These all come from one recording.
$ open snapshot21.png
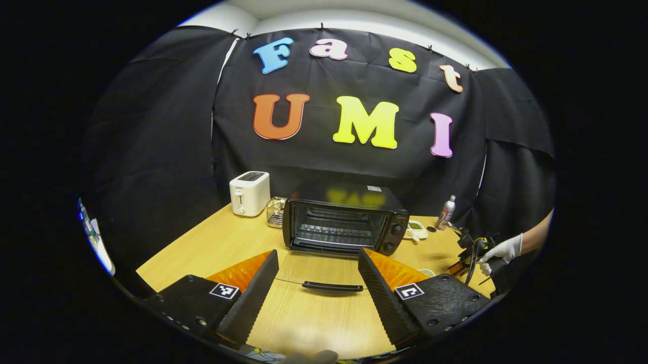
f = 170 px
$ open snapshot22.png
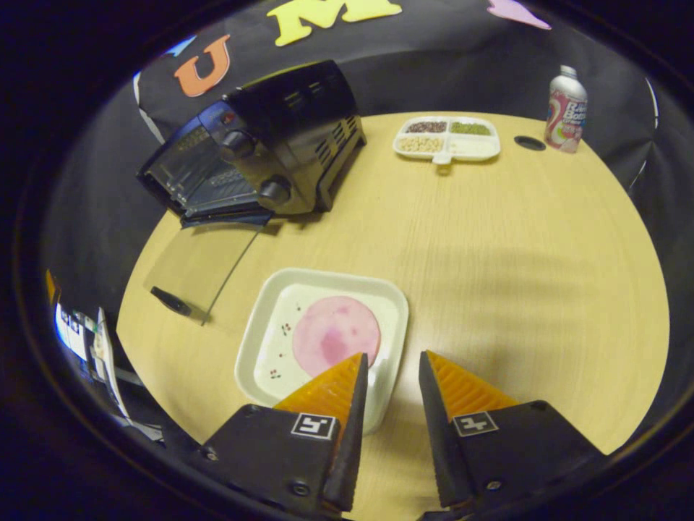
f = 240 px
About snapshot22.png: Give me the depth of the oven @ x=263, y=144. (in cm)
17.8
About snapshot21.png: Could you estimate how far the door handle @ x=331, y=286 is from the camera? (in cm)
29.0
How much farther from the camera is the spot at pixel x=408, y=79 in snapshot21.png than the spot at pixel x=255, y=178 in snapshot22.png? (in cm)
40.0
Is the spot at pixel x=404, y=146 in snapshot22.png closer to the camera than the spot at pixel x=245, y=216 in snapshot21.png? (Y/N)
Y
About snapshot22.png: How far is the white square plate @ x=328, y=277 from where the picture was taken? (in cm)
21.8
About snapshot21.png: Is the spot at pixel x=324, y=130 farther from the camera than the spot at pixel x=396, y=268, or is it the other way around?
spot at pixel x=324, y=130
